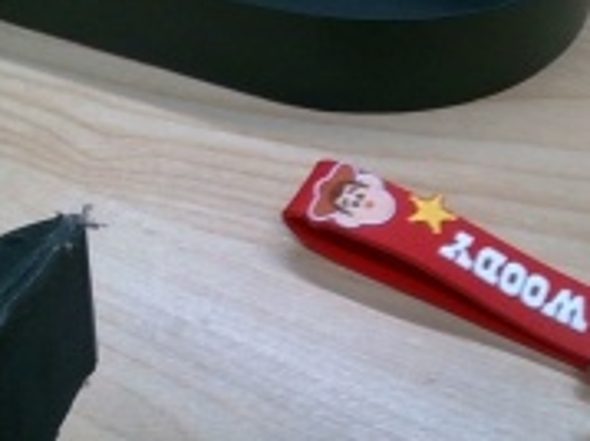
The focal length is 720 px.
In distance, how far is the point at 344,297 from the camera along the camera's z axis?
156mm

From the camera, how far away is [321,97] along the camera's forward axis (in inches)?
7.49

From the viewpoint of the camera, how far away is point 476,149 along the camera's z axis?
18.5 centimetres

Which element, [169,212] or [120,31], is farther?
[120,31]

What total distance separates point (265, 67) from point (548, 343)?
0.322ft

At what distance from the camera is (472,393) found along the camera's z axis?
0.141 metres

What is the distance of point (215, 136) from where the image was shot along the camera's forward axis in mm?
188

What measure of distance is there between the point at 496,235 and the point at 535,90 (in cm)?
5.5

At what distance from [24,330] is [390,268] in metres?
0.096

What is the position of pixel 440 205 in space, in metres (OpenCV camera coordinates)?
(0.031, -0.003, 0.154)

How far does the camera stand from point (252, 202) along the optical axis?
174 mm

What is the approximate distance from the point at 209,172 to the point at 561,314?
0.089 meters

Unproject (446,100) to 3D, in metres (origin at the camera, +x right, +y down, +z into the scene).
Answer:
(0.041, -0.032, 0.193)

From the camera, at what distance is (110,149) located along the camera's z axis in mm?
185

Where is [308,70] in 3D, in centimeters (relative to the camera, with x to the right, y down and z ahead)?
(0.3, -3.8, 18.5)

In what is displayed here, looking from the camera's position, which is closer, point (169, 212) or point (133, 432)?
point (133, 432)

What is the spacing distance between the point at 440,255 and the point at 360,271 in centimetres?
1.9

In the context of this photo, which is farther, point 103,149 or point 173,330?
point 103,149

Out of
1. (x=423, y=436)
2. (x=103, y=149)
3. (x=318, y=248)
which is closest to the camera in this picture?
(x=423, y=436)

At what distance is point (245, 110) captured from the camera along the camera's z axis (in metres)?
0.194

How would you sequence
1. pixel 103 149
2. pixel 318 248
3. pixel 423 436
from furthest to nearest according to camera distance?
1. pixel 103 149
2. pixel 318 248
3. pixel 423 436

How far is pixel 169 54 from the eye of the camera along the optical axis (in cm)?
19.9
